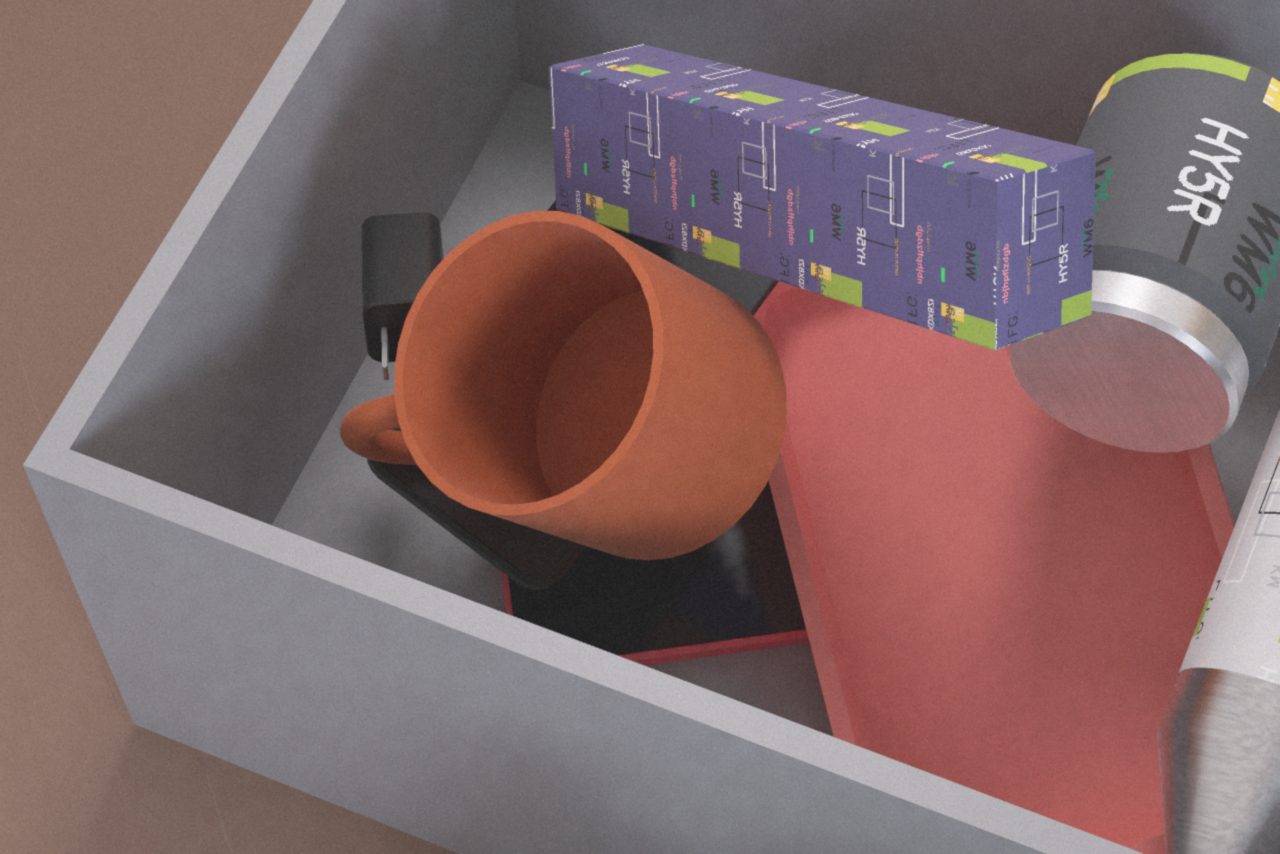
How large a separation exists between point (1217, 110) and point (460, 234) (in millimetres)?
304

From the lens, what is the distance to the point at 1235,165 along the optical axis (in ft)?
2.41

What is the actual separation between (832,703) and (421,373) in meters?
0.17

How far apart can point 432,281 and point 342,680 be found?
11.7cm

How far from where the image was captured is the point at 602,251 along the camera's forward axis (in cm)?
74.1

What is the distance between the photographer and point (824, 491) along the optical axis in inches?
33.26

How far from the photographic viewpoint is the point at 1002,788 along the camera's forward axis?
80.1 cm

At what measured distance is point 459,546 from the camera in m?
0.87

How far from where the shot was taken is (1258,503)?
739mm

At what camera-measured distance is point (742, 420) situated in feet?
2.39

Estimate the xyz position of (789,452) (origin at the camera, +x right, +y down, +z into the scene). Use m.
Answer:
(0.049, 0.008, 0.843)

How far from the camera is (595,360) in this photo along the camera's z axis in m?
0.79

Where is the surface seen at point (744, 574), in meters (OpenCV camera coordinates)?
(0.035, 0.049, 0.856)

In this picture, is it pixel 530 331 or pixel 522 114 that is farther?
pixel 522 114

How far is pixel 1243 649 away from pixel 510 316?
0.762 ft

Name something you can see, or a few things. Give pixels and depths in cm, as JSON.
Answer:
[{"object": "jar", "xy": [1171, 258], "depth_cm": 71.7}, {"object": "box", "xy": [830, 191], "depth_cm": 70.7}]

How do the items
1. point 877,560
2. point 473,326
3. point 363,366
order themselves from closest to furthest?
point 473,326
point 877,560
point 363,366

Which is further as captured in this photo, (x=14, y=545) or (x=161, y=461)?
(x=14, y=545)
